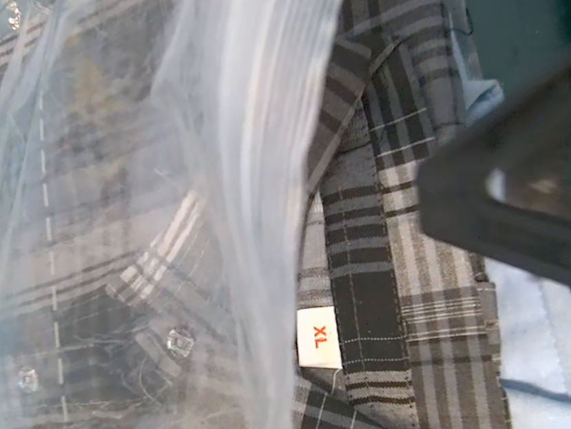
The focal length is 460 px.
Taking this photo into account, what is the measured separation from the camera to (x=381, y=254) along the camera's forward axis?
0.536 feet

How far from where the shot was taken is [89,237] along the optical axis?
0.193 m

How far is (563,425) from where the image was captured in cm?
15.2

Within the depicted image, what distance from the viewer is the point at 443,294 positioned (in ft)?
0.513

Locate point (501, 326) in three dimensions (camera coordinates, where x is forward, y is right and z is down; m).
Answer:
(0.163, 0.074, 0.037)

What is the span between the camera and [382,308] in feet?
0.525

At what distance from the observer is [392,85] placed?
17.3 cm

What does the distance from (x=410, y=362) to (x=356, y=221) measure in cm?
4.9

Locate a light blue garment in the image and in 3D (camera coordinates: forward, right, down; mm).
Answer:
[548, 405], at (153, 86, 60)

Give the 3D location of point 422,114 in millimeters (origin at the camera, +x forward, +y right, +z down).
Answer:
(168, 47, -31)

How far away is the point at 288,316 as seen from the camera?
16.2cm

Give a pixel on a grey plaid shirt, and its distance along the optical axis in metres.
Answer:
(407, 418), 0.152 metres

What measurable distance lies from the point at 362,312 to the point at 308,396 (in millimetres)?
33

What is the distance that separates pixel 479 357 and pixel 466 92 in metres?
0.084

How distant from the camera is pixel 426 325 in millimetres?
156

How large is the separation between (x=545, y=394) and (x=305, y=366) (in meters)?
0.080
